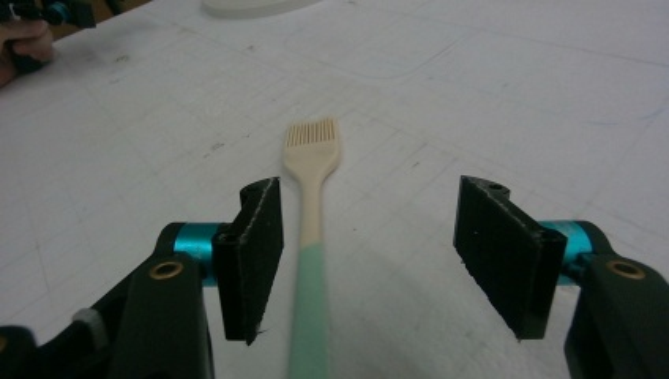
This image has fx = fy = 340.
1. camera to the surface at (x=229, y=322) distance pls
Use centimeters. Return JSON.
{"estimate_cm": 7.0}
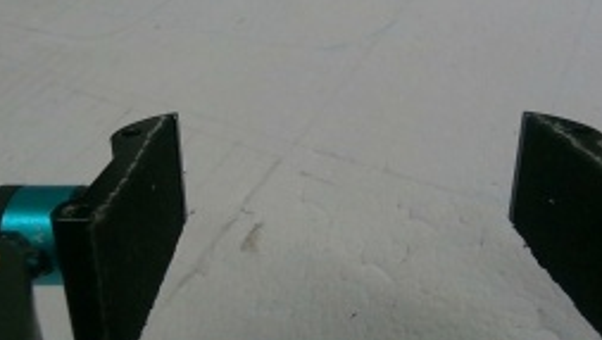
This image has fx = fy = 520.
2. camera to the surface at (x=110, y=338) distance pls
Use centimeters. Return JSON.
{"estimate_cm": 7.2}
